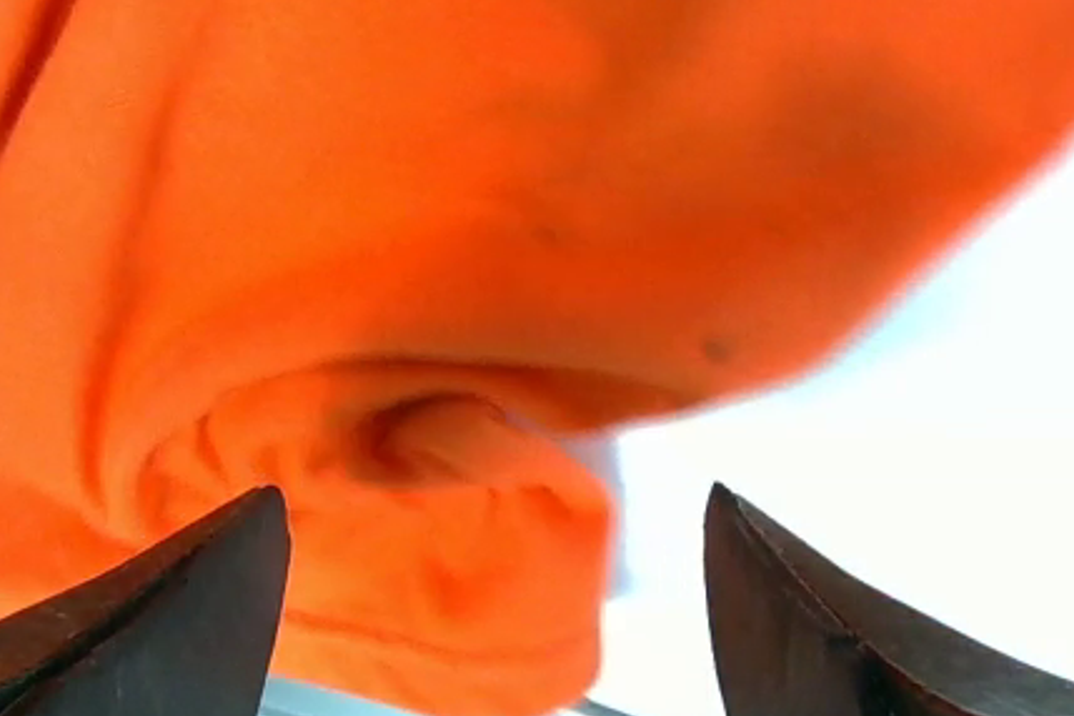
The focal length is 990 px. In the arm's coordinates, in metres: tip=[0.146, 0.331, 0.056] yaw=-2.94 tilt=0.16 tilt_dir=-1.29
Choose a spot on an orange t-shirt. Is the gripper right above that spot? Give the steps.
Orange t-shirt: at (459, 173)
Where the gripper would land: (499, 381)
Offset right in the picture ≈ -0.006 m
Offset up in the picture ≈ 0.036 m
Picture right, in the arm's axes = (cos(yaw), sin(yaw)) = (cos(-2.94), sin(-2.94)) = (-0.980, -0.200)
Picture up, in the arm's axes = (-sin(yaw), cos(yaw)) = (0.200, -0.980)
Move = offset right × picture right + offset up × picture up = -0.006 × (-0.980, -0.200) + 0.036 × (0.200, -0.980) = (0.013, -0.034) m
Target = tip + move = (0.146, 0.331) + (0.013, -0.034) = (0.159, 0.297) m
Distance to move = √(0.013² + (-0.034)²) = 0.036 m
Lined up (within 0.02 m)? 0.036 ≥ 0.02, so no
